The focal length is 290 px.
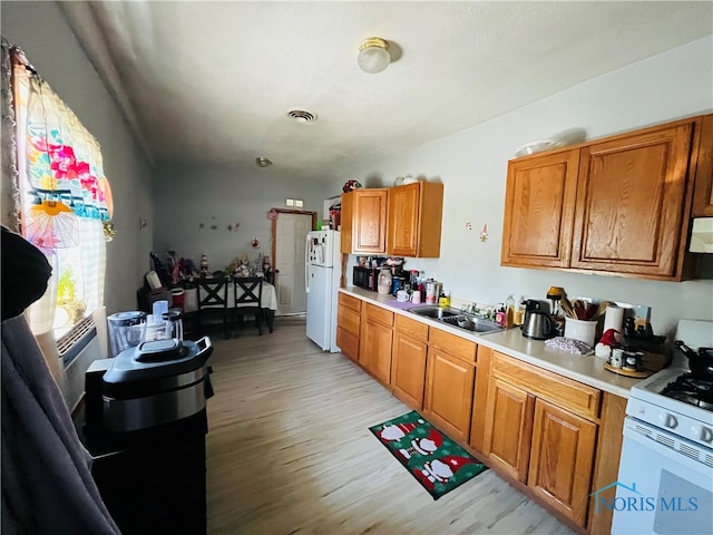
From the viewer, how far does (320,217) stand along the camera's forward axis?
5707mm

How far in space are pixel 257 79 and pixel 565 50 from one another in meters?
1.84

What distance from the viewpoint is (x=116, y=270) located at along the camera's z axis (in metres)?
2.27

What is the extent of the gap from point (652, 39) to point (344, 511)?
2.96 meters

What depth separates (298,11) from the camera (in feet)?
4.49

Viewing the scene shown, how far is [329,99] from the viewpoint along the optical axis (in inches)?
87.2

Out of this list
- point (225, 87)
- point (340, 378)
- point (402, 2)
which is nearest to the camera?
point (402, 2)

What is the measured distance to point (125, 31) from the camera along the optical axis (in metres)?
1.53

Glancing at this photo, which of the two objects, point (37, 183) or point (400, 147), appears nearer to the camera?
point (37, 183)

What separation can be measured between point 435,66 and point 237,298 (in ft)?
12.5

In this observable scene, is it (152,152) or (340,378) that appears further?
(152,152)

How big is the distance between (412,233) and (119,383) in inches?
97.4

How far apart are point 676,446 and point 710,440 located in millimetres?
106

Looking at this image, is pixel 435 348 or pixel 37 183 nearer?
pixel 37 183

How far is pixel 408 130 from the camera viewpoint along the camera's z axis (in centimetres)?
279

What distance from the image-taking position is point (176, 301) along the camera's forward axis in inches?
150

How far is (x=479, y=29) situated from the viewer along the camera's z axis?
1441 millimetres

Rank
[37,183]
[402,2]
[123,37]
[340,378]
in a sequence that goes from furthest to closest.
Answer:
[340,378] → [123,37] → [402,2] → [37,183]

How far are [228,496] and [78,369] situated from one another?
106 centimetres

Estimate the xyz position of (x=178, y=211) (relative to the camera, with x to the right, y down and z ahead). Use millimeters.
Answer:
(-2845, -901, 4672)

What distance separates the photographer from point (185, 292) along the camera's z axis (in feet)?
13.1

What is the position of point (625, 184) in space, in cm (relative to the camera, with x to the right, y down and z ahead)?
(141, -44, 153)

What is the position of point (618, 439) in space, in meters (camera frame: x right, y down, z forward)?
(1.20, 0.79, 1.33)
